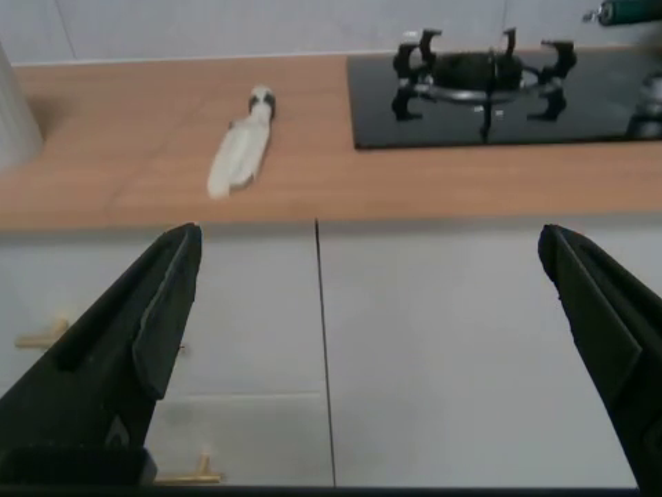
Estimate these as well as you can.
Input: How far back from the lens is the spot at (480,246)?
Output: 38.7 cm
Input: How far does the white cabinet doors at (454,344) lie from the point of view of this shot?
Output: 46.6 cm
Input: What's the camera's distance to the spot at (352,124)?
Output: 45.1 cm
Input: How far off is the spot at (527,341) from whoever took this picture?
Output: 46.7 cm
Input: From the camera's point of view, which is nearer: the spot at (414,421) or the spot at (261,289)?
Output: the spot at (261,289)
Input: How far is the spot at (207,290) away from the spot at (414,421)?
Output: 30.8 cm
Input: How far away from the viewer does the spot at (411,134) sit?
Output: 42.1 cm
